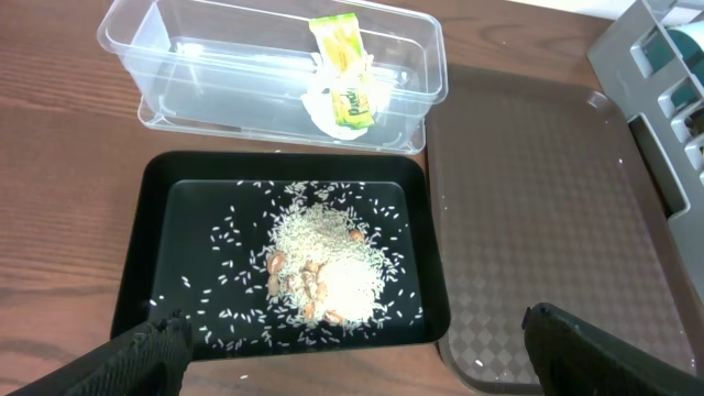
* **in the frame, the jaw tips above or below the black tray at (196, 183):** below
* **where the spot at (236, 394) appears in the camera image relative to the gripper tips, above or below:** below
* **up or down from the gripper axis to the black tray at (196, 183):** down
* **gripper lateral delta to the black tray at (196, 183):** left by 6.4 in
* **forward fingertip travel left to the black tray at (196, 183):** 10.5 in
